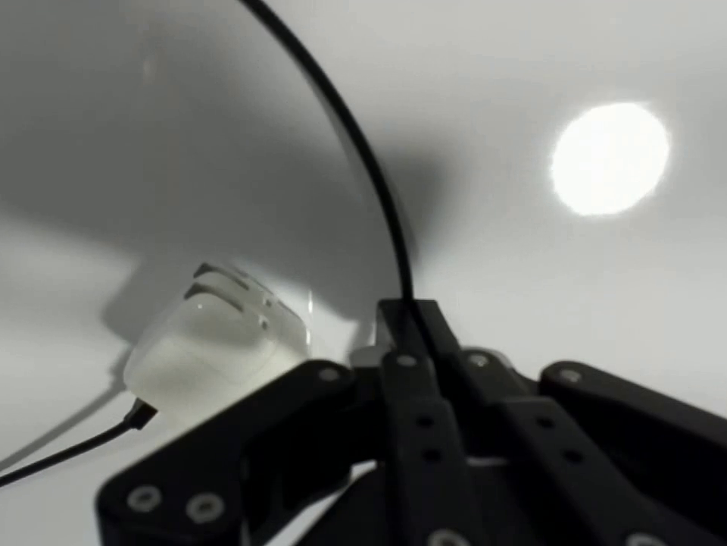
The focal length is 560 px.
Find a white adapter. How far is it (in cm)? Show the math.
Pixel: (230, 340)
Endpoints: (167, 414), (270, 292)
Span in the image = √((270 - 167)² + (414 - 292)²) = 160 px
Physical span ≈ 5.0 cm
Distance from the camera = focal length · physical span / span in the image = 560 · 5.0 / 160 = 17.5 cm
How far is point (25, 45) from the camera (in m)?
0.155
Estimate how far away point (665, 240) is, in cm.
18.4
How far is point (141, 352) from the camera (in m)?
0.170
